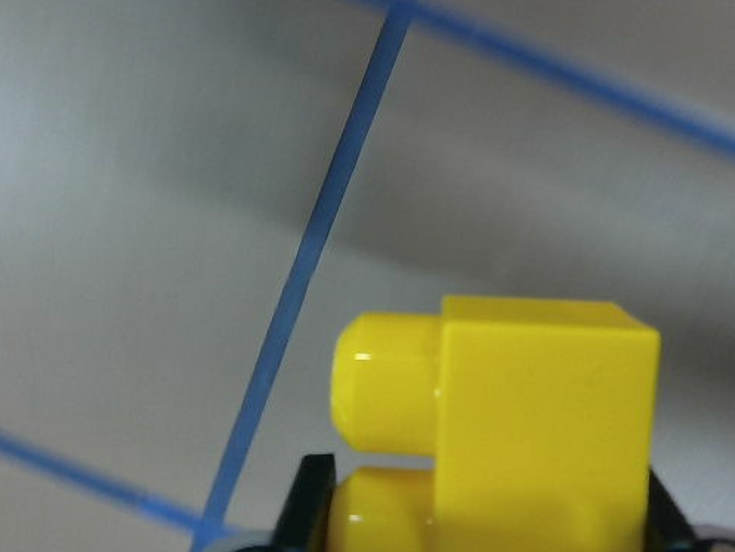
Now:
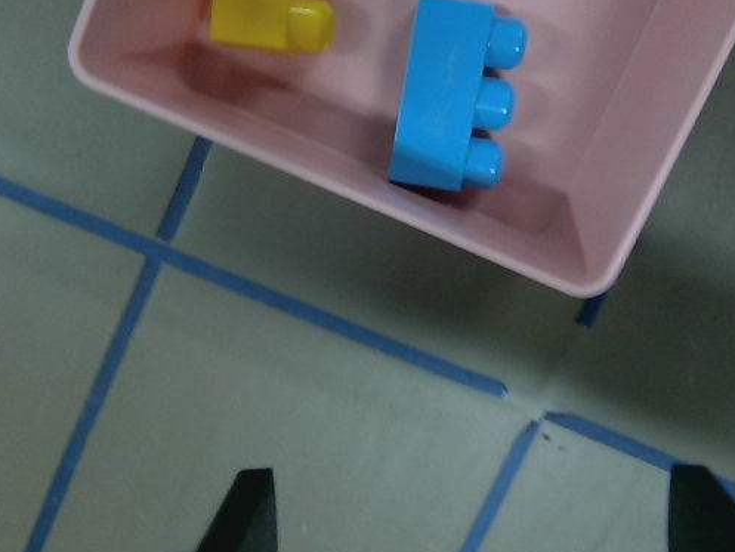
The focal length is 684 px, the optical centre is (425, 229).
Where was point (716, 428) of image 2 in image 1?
out of view
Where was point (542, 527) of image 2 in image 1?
out of view
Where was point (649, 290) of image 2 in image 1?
out of view
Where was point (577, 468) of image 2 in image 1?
out of view
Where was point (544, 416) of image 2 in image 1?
out of view
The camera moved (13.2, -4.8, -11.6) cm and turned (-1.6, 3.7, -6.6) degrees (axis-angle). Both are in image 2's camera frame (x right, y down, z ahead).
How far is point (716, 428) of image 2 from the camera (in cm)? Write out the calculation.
In image 1: out of view, so can't triangulate
Depth by eye: about 43.0 cm
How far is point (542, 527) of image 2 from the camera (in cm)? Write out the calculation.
In image 1: out of view, so can't triangulate
Depth by eye: about 43.5 cm
